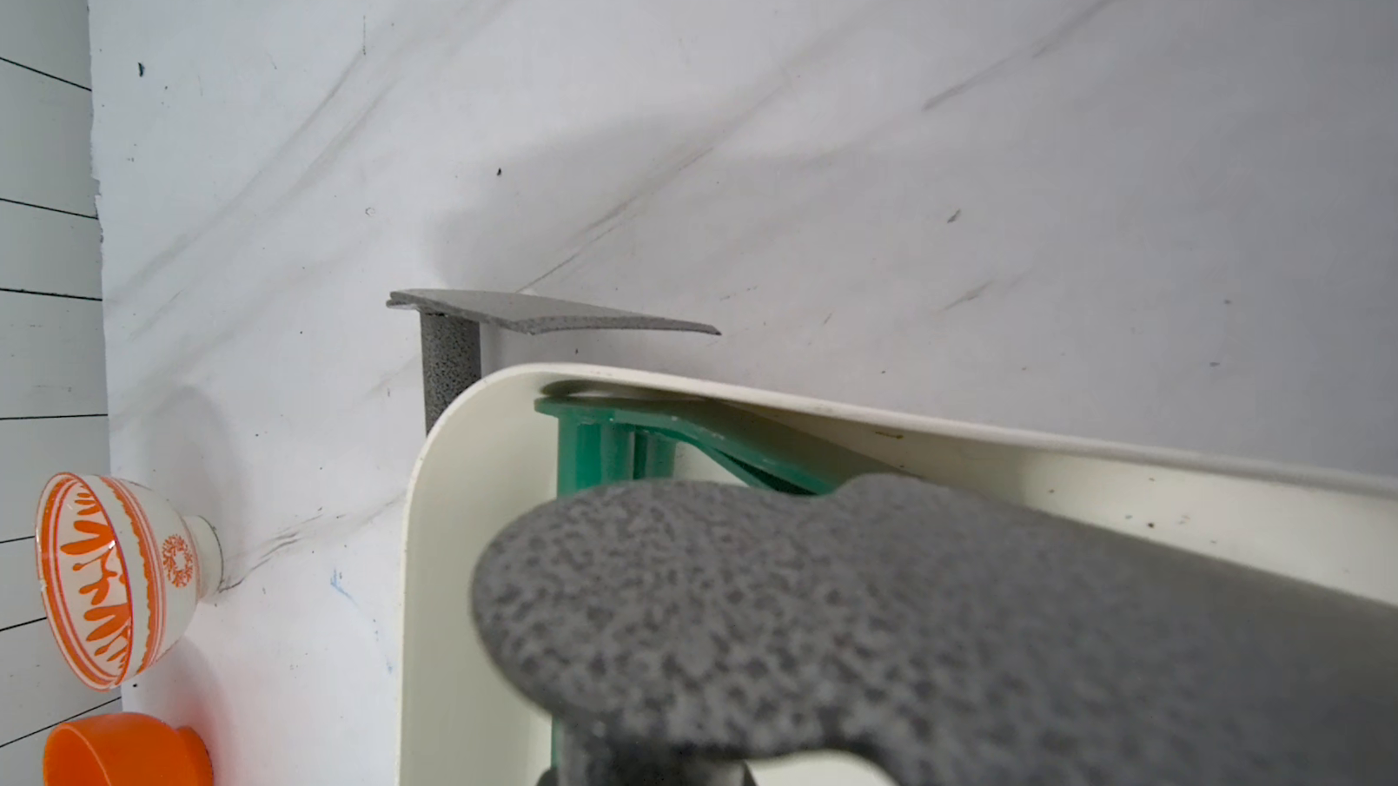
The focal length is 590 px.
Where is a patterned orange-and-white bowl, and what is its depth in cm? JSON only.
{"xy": [129, 558], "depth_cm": 29.9}
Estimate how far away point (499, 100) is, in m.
0.238
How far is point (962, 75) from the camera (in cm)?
16.5
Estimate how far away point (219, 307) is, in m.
0.340
